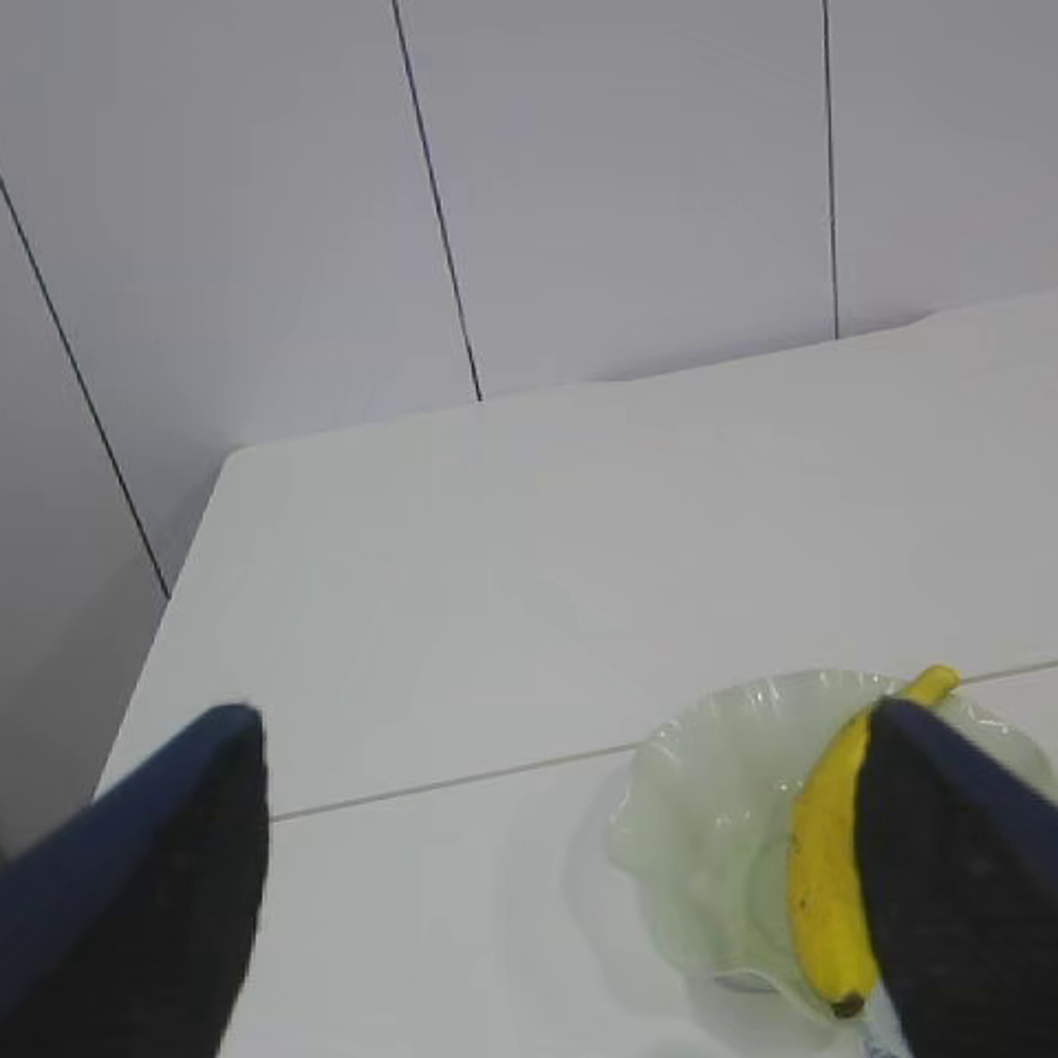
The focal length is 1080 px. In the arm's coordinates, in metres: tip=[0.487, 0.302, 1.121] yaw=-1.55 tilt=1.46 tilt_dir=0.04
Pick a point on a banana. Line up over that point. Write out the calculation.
Banana: at (836, 847)
Going straight down, the gripper lands: below the picture
Error right in the picture ≈ 0.097 m
Error up in the picture ≈ 0.285 m
Picture right, in the arm's axes = (cos(yaw), sin(yaw)) = (cos(-1.55), sin(-1.55)) = (0.021, -1.000)
Picture up, in the arm's axes = (-sin(yaw), cos(yaw)) = (1.000, 0.021)
Move = error right × picture right + error up × picture up = 0.097 × (0.021, -1.000) + 0.285 × (1.000, 0.021) = (0.287, -0.091) m
New position = tip + move = (0.487, 0.302) + (0.287, -0.091) = (0.774, 0.211) m
Distance to move = √(0.287² + (-0.091)²) = 0.301 m
Already lined up (within 0.02 m)? 0.301 ≥ 0.02, so no
